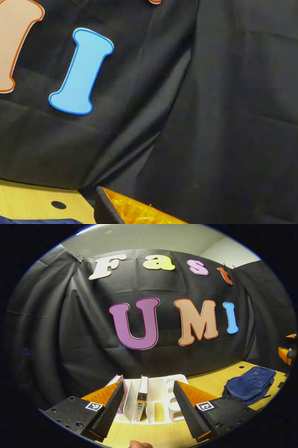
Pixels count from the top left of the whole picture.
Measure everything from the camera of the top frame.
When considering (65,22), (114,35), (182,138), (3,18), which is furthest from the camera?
(182,138)

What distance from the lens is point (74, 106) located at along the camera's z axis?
2.307 ft

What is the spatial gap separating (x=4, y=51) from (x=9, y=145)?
0.314 metres

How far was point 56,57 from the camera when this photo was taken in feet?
2.072

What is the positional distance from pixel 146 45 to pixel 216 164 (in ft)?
2.072

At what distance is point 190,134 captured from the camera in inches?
40.22

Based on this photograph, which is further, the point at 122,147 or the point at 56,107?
the point at 122,147

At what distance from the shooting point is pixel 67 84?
67.3 cm

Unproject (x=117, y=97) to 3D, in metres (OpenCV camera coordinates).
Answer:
(-0.113, -0.062, 0.849)

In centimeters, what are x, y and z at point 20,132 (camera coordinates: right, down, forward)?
(-36.3, 7.5, 59.5)

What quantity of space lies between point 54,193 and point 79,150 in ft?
0.666

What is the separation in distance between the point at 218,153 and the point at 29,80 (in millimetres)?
787

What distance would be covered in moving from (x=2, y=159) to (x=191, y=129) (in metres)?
0.762

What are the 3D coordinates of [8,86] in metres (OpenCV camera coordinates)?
(-0.365, -0.075, 0.529)

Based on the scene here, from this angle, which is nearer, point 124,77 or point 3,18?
point 3,18

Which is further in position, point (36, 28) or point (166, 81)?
point (166, 81)

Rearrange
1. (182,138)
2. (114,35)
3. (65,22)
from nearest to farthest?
(65,22), (114,35), (182,138)

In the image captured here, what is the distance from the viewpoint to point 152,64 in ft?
3.259

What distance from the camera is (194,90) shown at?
43.48 inches

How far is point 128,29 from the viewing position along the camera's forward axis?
2.874ft

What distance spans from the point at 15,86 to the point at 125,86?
426 millimetres

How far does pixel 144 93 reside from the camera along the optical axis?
95.6 cm

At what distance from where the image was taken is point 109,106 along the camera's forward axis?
81.8 cm
